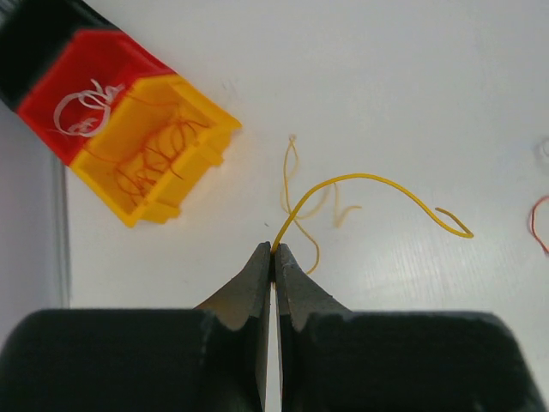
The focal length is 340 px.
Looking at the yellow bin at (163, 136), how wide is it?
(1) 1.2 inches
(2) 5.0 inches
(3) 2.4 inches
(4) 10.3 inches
(2) 5.0 inches
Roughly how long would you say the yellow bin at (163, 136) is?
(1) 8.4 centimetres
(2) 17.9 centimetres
(2) 17.9 centimetres
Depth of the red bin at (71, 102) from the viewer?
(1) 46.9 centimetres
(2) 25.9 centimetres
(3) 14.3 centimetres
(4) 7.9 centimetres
(1) 46.9 centimetres
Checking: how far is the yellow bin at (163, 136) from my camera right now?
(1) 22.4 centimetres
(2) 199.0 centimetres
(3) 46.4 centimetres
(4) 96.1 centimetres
(3) 46.4 centimetres
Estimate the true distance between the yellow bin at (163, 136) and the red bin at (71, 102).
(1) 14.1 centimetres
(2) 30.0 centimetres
(1) 14.1 centimetres
